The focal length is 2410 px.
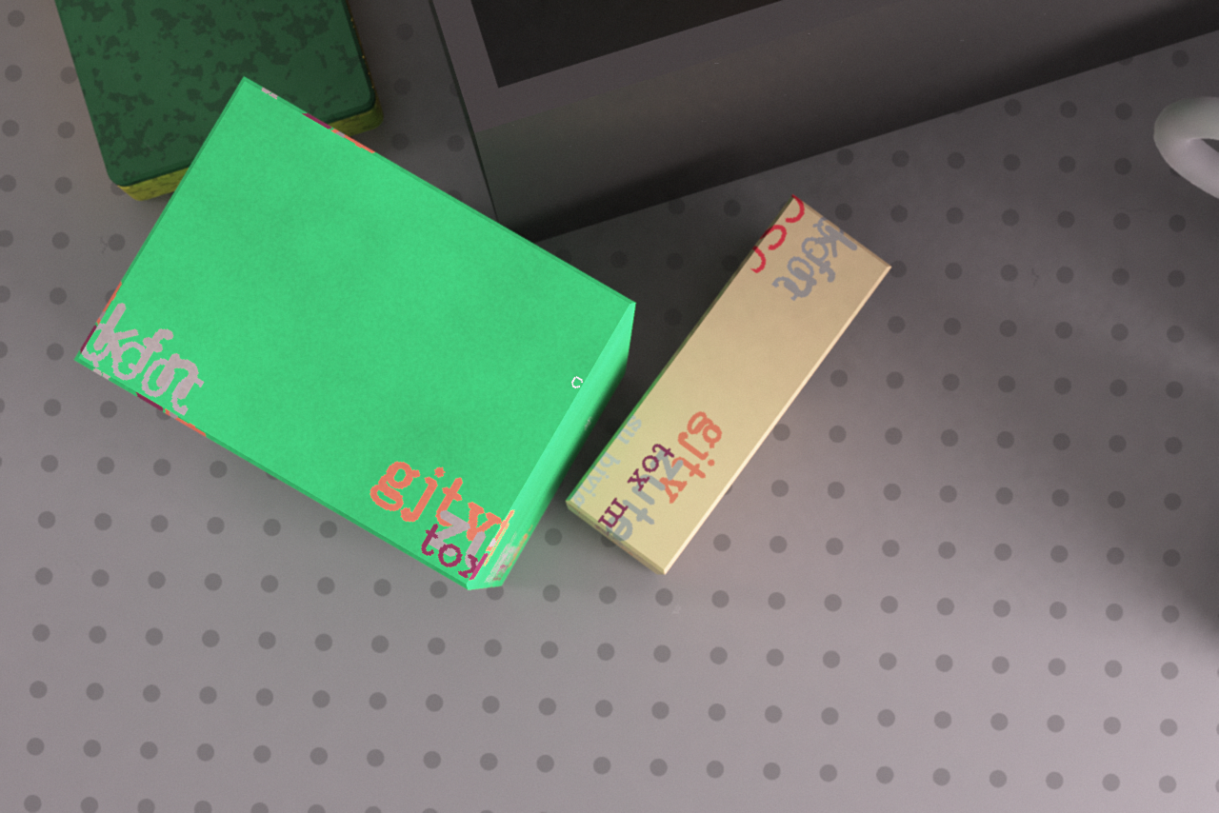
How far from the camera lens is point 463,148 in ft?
2.080

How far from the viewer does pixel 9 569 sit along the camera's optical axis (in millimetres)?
626

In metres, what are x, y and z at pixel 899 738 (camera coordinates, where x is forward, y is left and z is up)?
(0.624, -0.075, -0.086)

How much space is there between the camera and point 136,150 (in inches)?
23.77

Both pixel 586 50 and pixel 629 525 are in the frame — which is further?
pixel 586 50

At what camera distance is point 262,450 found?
0.462 metres

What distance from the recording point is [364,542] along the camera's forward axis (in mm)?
627

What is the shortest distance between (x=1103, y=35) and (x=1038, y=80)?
4.1 cm

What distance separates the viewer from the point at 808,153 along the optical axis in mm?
626

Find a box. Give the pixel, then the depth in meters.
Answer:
(727, 386), 0.560 meters

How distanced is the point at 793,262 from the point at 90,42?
0.616 feet

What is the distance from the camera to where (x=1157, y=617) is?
0.626 meters

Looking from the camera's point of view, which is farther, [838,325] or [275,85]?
[275,85]

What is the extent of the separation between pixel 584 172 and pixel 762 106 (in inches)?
1.73

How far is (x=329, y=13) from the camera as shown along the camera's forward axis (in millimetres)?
606

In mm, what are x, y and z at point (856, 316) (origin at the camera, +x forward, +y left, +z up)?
(631, -65, 24)

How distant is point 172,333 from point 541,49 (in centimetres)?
19.8

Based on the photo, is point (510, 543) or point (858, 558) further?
point (858, 558)
